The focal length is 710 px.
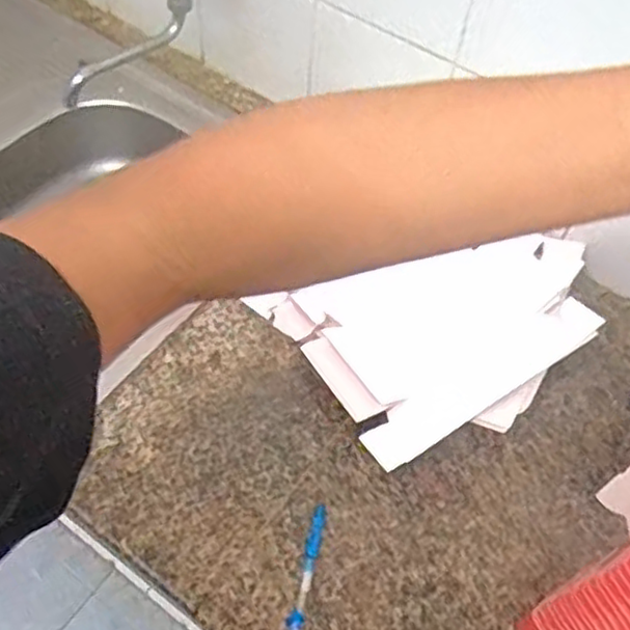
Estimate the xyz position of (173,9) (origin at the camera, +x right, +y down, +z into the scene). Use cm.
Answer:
(-16.5, -35.5, 82.8)

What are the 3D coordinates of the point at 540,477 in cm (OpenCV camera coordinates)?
(23.1, 16.8, 73.5)

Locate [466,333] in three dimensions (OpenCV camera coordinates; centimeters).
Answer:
(16.6, 2.1, 78.3)

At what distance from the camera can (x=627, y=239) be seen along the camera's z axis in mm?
806

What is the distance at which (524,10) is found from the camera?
2.212 feet

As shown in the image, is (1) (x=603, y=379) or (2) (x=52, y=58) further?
(2) (x=52, y=58)

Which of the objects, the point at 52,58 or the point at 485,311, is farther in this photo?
the point at 52,58

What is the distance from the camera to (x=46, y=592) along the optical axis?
134.1cm

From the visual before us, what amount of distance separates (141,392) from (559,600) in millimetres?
452

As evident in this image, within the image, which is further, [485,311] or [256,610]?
[485,311]

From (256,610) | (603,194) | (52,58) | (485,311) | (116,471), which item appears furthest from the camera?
(52,58)

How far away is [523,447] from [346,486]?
7.58 inches

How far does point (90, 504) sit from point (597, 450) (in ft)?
1.71

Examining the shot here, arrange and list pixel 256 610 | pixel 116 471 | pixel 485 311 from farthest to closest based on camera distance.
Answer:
1. pixel 485 311
2. pixel 116 471
3. pixel 256 610

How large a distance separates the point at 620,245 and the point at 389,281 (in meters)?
0.27

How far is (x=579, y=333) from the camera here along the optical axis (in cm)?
76.7

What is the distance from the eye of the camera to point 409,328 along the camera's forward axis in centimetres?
78.9

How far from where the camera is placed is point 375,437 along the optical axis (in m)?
0.73

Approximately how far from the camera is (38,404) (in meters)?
0.26

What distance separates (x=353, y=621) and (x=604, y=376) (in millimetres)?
382

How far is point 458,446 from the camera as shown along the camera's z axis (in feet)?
2.44

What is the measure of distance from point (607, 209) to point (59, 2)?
3.735 feet

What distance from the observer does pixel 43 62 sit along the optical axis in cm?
136.1
